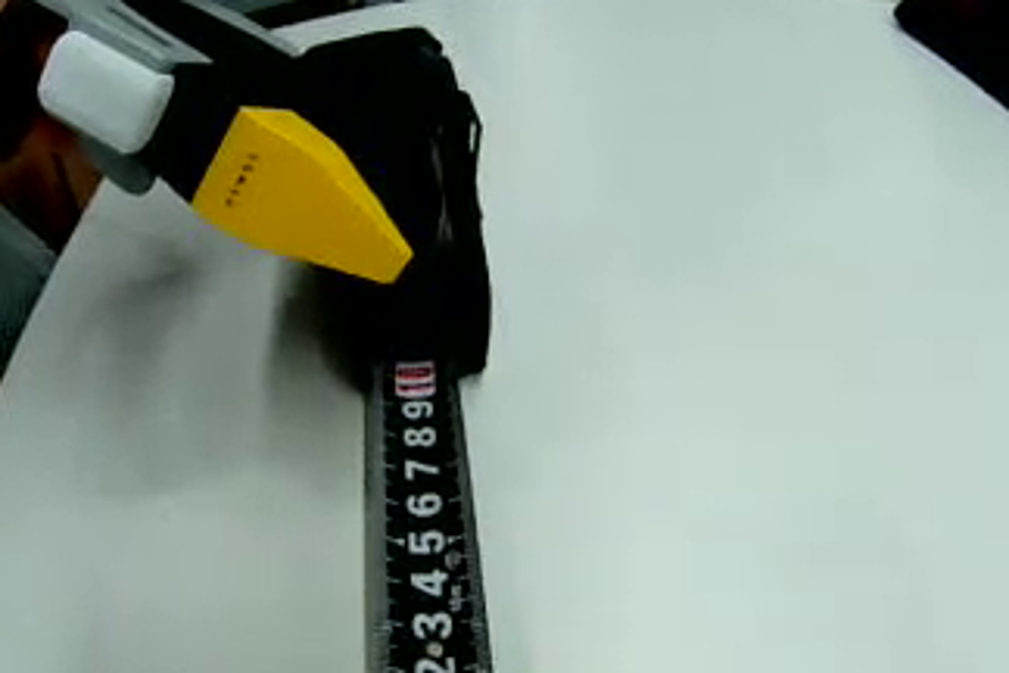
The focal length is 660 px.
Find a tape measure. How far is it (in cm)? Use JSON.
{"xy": [431, 637], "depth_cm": 11.8}
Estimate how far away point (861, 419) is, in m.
0.163
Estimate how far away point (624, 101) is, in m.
0.292
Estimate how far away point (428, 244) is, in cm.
16.4
